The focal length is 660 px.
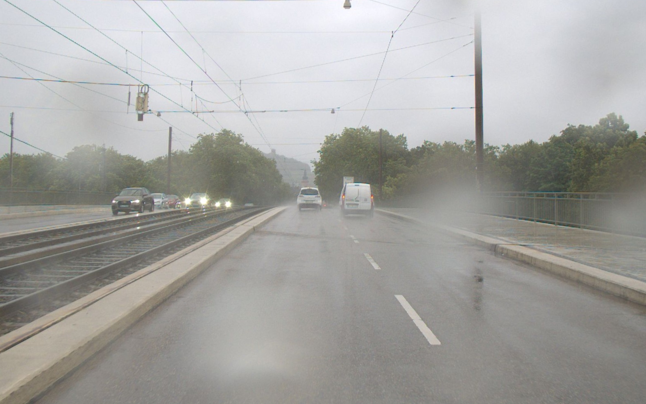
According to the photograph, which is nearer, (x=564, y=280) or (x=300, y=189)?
(x=564, y=280)

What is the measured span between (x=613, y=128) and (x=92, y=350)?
80023mm

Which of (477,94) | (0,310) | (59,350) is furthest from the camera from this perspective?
(477,94)

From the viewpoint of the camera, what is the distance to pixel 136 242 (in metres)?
17.8

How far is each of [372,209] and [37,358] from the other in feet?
96.0

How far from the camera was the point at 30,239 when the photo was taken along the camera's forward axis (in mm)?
18358

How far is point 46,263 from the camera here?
12.2 meters

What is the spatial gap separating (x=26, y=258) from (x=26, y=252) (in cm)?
204

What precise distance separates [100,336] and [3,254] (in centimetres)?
882

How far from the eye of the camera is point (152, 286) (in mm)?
8996

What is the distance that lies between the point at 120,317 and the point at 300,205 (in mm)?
40452

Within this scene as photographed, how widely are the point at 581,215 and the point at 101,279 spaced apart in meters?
17.6

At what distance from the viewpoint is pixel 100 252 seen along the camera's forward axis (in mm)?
15096

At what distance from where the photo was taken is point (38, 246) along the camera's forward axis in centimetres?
1549

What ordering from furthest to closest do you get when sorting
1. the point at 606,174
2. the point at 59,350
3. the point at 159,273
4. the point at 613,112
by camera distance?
the point at 613,112, the point at 606,174, the point at 159,273, the point at 59,350

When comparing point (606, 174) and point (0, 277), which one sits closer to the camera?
point (0, 277)

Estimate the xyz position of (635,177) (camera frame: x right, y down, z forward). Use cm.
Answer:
(2857, -217, 6009)

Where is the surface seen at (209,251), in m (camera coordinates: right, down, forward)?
(-2.36, 0.98, 13.88)

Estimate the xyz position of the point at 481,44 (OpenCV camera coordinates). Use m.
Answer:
(9.16, -8.68, 37.91)

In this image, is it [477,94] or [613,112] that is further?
[613,112]

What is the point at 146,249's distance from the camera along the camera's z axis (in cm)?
1576

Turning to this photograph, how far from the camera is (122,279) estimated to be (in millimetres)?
10420

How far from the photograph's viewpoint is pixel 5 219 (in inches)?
1342
